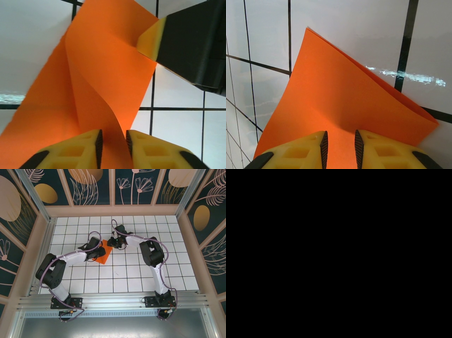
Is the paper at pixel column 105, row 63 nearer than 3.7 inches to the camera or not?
No.
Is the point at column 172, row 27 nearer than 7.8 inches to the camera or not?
Yes.
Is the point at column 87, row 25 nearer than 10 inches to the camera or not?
Yes.
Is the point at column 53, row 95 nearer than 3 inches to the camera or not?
No.
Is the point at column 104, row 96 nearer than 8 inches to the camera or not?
Yes.
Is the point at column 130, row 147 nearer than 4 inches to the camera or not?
Yes.
